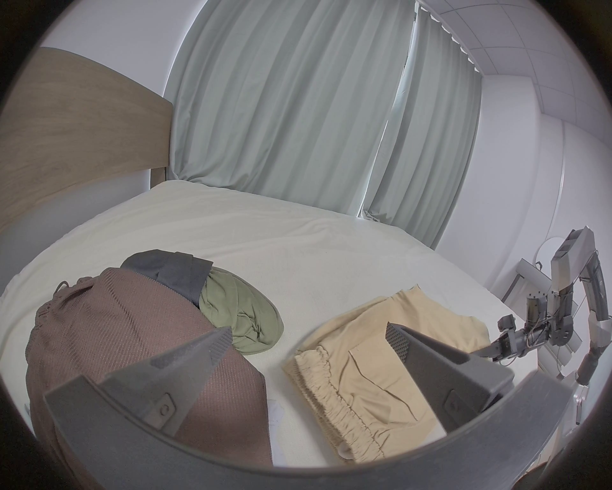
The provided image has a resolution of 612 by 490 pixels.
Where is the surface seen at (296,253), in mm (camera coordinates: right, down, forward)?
(-26, 22, 447)

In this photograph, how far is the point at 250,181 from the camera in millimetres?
1008

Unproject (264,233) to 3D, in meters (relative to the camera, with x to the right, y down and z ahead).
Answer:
(-0.128, -0.038, 0.503)

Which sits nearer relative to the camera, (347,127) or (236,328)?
(236,328)

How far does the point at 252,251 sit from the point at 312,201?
910 mm

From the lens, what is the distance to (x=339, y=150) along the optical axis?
105.7 centimetres

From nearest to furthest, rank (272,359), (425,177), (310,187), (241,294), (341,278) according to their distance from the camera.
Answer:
(272,359) → (241,294) → (341,278) → (310,187) → (425,177)

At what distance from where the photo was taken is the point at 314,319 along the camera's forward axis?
25.4 centimetres

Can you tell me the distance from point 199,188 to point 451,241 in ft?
8.33

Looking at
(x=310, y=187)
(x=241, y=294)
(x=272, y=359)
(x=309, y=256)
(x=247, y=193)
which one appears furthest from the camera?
(x=310, y=187)

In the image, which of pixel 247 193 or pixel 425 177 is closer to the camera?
pixel 247 193

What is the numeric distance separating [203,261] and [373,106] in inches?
55.34

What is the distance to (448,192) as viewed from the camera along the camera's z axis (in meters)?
1.47

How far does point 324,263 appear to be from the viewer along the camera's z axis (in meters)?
0.44

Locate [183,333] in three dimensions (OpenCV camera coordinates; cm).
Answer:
(-12.8, 9.2, 13.5)

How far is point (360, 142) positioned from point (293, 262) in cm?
111.6

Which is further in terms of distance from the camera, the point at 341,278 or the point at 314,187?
the point at 314,187

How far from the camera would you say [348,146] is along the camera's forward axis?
1054 millimetres

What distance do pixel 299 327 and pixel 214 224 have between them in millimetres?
385

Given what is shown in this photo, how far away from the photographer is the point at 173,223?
0.38 metres

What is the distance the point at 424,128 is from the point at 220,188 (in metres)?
1.71

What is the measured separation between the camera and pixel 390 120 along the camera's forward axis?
1005 millimetres

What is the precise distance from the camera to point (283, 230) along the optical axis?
22.61 inches
